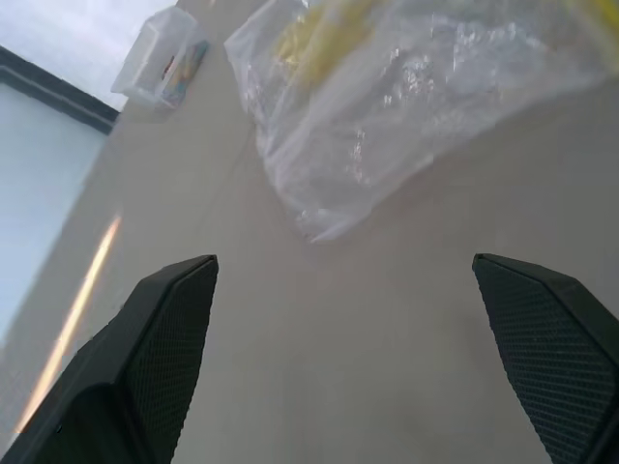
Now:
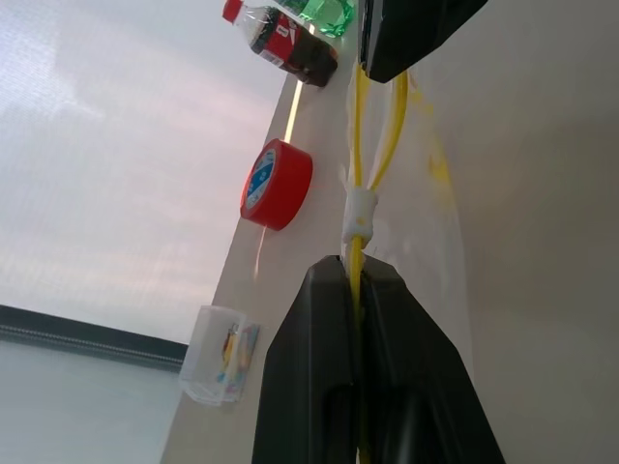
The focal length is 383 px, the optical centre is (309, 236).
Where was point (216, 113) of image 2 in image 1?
out of view
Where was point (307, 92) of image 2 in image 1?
out of view
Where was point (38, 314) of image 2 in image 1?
out of view
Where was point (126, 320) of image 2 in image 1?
[49, 63]
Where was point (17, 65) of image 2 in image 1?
out of view
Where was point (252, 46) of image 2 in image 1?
out of view
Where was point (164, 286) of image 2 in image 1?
[98, 37]
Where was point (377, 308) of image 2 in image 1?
on the gripper
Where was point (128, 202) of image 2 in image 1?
out of view
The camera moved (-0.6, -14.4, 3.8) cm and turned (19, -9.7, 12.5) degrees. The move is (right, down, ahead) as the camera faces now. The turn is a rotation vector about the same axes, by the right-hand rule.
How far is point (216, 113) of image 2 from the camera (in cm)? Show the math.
In image 1: out of view, so can't triangulate
Depth by eye ≈ 81.6 cm
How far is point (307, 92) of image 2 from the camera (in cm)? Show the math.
In image 1: out of view, so can't triangulate
Depth by eye ≈ 56.4 cm
